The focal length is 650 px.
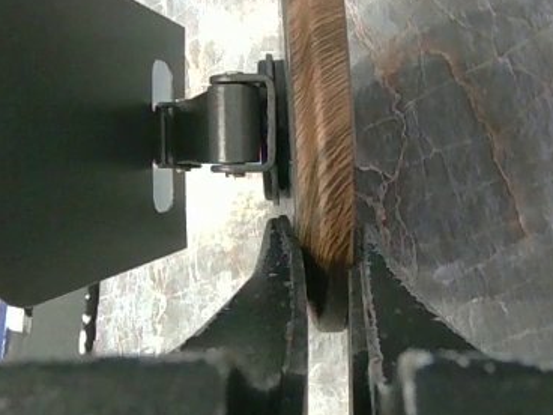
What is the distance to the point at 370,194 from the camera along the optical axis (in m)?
0.186

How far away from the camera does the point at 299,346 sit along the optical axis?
0.275 ft

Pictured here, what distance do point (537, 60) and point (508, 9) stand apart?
0.69 inches

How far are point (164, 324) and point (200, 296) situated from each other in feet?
0.066

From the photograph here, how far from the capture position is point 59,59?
128mm

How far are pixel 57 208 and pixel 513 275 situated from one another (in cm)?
10.4

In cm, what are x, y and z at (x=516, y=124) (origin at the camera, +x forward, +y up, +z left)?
(16.0, 2.1, -6.1)

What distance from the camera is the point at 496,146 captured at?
163 millimetres

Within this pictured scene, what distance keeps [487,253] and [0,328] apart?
23.1 centimetres

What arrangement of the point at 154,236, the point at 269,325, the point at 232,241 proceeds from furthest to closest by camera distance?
the point at 232,241 → the point at 154,236 → the point at 269,325

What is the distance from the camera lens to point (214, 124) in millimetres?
129

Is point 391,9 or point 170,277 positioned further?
point 170,277

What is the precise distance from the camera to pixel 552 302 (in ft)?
0.485

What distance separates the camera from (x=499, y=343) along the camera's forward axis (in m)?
0.155

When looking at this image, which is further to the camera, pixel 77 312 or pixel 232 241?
pixel 77 312

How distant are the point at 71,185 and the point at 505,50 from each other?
112mm

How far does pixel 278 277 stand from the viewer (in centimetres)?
10.9

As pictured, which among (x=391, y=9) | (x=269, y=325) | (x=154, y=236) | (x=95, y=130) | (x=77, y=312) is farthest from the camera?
(x=77, y=312)

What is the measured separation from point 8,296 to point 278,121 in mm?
59

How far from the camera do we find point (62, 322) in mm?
278

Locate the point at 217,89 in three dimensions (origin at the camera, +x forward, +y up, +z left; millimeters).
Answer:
(128, 23, 11)

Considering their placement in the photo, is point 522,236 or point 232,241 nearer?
point 522,236

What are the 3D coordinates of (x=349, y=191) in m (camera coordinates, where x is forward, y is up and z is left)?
(0.112, 0.003, -0.013)
